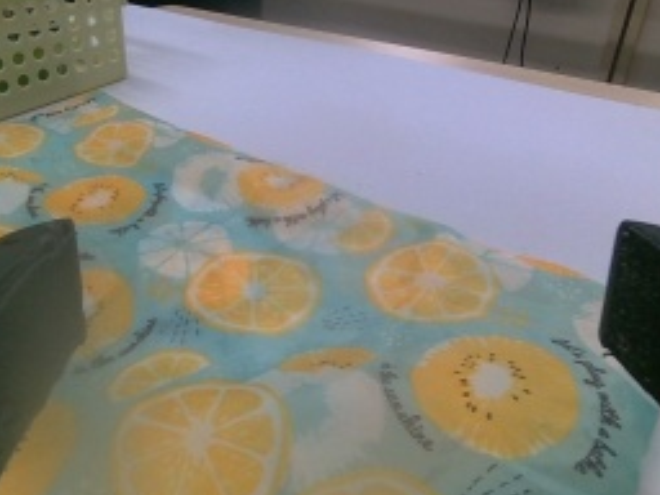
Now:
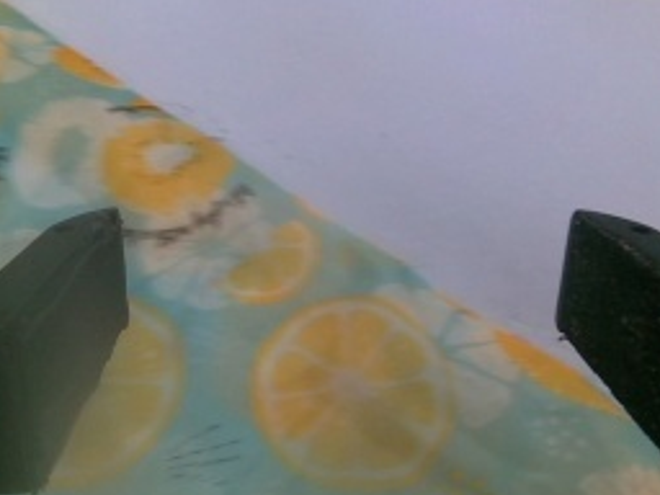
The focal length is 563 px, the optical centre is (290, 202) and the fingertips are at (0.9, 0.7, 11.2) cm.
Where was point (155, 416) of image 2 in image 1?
[307, 304]
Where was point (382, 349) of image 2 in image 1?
[447, 261]
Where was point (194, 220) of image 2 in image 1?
[308, 210]
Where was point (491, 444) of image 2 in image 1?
[524, 296]
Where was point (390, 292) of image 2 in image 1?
[445, 236]
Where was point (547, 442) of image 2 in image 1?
[558, 292]
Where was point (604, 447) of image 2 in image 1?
[591, 291]
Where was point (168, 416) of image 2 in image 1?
[316, 304]
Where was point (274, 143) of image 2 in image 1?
[350, 174]
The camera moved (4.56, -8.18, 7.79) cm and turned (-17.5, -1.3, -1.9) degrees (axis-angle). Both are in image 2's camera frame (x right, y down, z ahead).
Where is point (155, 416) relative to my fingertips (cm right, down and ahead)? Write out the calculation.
Same point in image 1: (307, 304)
Lens distortion: small
With the camera's turn undone = (307, 304) rotated by (17.5, 1.3, 1.9) degrees = (319, 131)
Parallax in y = 131 − 416 = -285 px
Pixels from centre = 131 − 202 = -71 px
Depth = (focal length × move down − pixels from centre × move ahead) / parallax = (563 × (-8.18) − (-71) × 7.79) / (-285) = (-4605.34 − (-553.09)) / (-285) = -4052.25 / (-285) = 14.2 cm
Right of the camera = (x − centre x) × depth / focal length = (155 − 290) × 14.2 / 563 = -3.4 cm
Down from the camera = (y − centre y) × depth / focal length = (416 − 202) × 14.2 / 563 = 5.4 cm
From the fingertips = (right, down, depth) − fingertips = (-3.4, 5.4, 14.2) − (0.9, 0.7, 11.2) = (-4.3, 4.7, 3.0) cm
Between the fingers? no
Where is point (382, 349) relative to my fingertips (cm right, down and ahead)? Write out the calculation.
Same point in image 1: (447, 261)
Lens distortion: small
With the camera's turn undone = (447, 261) rotated by (17.5, 1.3, 1.9) degrees = (464, 93)
Parallax in y = 93 − 349 = -256 px
Pixels from centre = 93 − 202 = -109 px
Depth = (focal length × move down − pixels from centre × move ahead) / parallax = (563 × (-8.18) − (-109) × 7.79) / (-256) = (-4605.34 − (-849.11)) / (-256) = -3756.23 / (-256) = 14.7 cm
Right of the camera = (x − centre x) × depth / focal length = (382 − 290) × 14.7 / 563 = 2.4 cm
Down from the camera = (y − centre y) × depth / focal length = (349 − 202) × 14.7 / 563 = 3.8 cm
From the fingertips = (right, down, depth) − fingertips = (2.4, 3.8, 14.7) − (0.9, 0.7, 11.2) = (1.5, 3.1, 3.5) cm
Between the fingers? no
